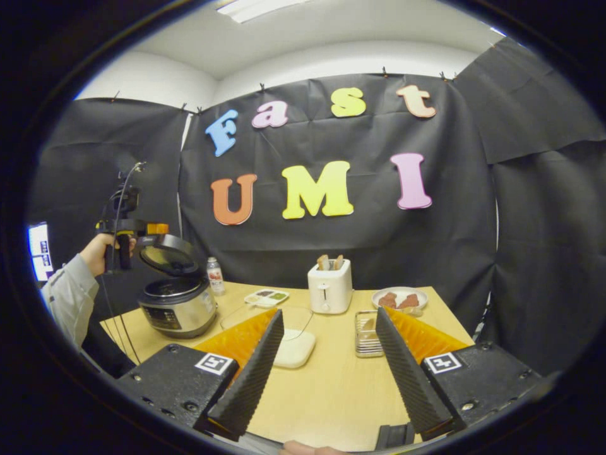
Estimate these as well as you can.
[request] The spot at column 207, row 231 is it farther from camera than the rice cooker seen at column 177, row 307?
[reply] yes
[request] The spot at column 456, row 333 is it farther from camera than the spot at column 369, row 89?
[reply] no
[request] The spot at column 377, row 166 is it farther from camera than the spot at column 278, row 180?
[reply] no
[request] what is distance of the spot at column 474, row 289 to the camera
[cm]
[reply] I'd say 71.5 centimetres.
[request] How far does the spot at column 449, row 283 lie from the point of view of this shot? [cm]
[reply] 76.7 centimetres or so.
